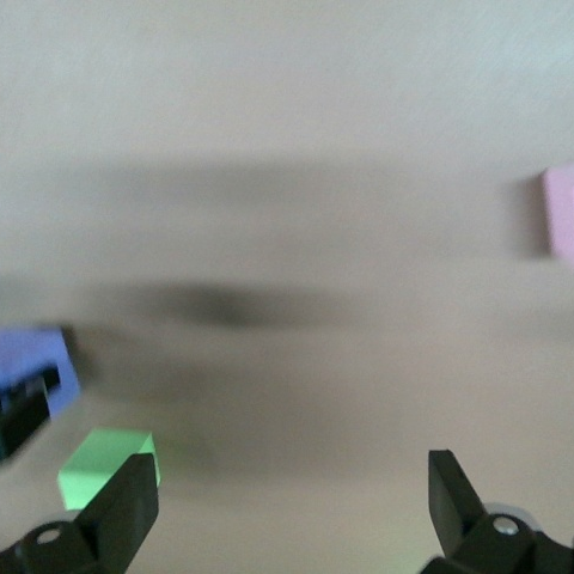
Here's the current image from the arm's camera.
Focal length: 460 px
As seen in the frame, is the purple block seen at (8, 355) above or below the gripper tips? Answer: above
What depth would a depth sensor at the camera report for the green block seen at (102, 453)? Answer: 402 mm
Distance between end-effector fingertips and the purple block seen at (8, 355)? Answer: 295 mm
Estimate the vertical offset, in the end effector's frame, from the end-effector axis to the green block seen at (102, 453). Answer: 112 mm down
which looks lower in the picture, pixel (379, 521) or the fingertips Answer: pixel (379, 521)
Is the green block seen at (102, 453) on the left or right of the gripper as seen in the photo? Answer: left
